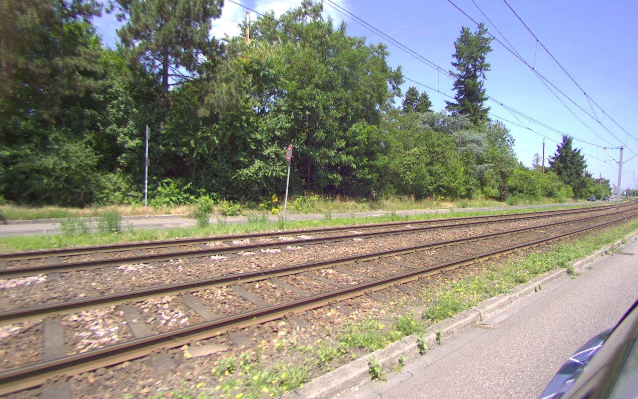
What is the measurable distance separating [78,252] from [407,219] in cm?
1300

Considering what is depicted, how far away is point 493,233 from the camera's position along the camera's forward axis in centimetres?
1143

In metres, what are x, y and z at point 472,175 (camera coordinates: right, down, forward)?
(17.65, -2.15, 36.94)

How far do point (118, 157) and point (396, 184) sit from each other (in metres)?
21.3

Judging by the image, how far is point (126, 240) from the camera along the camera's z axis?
8228 millimetres

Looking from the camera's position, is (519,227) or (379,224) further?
(519,227)

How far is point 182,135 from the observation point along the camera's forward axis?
1595cm

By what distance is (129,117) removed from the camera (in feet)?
50.9

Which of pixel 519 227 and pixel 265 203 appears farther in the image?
pixel 265 203

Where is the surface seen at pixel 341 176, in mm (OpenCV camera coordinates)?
(1778, -1251, 22127)

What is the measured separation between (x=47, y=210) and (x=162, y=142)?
21.2 feet

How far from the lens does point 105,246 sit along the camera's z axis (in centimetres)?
699

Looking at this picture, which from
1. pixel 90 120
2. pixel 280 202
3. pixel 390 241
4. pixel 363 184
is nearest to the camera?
pixel 390 241

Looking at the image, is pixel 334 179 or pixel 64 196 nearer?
pixel 64 196

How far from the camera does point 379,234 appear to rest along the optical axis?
34.6ft

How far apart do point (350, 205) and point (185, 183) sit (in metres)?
10.8

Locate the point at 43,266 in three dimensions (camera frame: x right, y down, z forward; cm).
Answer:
(-489, 122, 593)

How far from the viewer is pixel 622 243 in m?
10.5

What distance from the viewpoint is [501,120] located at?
44.9 meters

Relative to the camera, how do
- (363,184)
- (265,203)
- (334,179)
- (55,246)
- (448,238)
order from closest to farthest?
(55,246)
(448,238)
(265,203)
(334,179)
(363,184)

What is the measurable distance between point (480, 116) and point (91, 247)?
53552 mm

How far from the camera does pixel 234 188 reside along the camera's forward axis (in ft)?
59.8

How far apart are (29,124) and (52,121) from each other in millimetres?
2603
